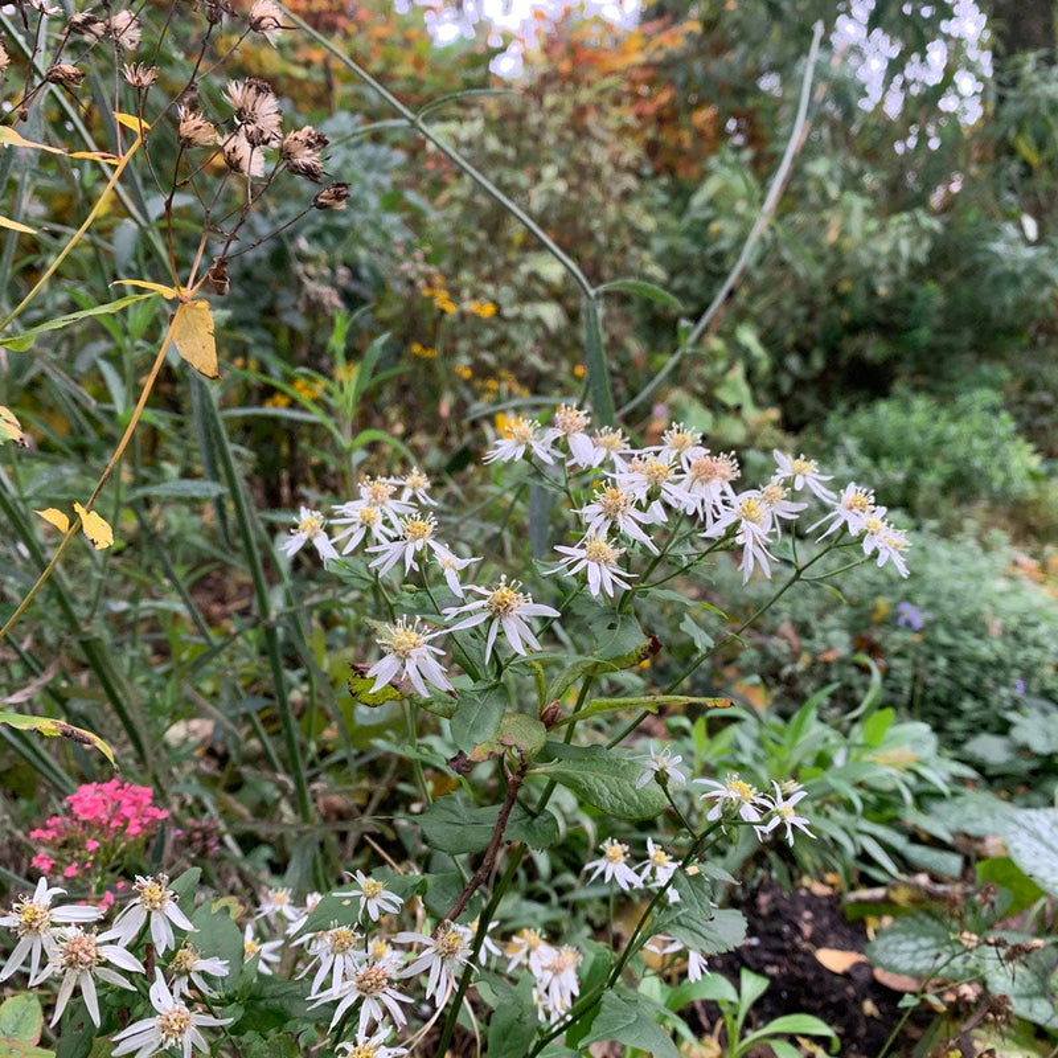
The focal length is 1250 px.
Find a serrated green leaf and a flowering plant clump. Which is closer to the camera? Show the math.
Serrated green leaf: at (603, 780), depth ≈ 33.4 cm
Flowering plant clump: at (97, 829), depth ≈ 46.0 cm
Compare the depths: 33.4 < 46.0
Closer: serrated green leaf
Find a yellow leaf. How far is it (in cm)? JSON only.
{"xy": [196, 336], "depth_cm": 33.1}
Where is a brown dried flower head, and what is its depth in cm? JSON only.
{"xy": [254, 110], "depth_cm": 33.8}
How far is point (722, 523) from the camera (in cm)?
37.0
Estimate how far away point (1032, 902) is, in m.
0.678
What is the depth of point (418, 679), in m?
0.344
